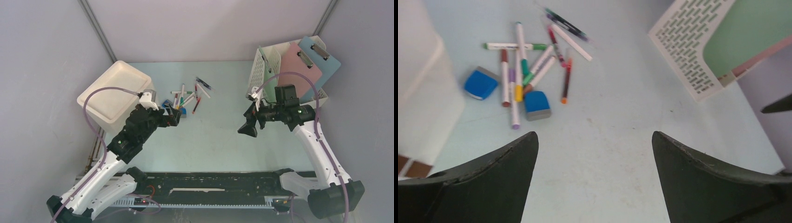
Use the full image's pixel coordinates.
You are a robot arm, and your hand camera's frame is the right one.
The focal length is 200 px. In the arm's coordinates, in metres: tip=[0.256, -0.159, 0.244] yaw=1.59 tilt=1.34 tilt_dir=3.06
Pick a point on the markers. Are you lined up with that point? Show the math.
Markers: at (523, 70)
Spot straight below the gripper: (544, 176)
Gap right in the image ≈ -0.064 m
Gap up in the image ≈ 0.195 m
Image right, in the arm's axes = (cos(yaw), sin(yaw)) = (cos(1.59), sin(1.59)) = (-0.019, 1.000)
Image up, in the arm's axes = (-sin(yaw), cos(yaw)) = (-1.000, -0.019)
Move = gap right × image right + gap up × image up = -0.064 × (-0.019, 1.000) + 0.195 × (-1.000, -0.019) = (-0.194, -0.068) m
Goal = tip + move = (0.256, -0.159) + (-0.194, -0.068) = (0.062, -0.227) m
Distance to move = √((-0.194)² + (-0.068)²) = 0.206 m
Lined up (within 0.02 m)? 0.206 ≥ 0.02, so no
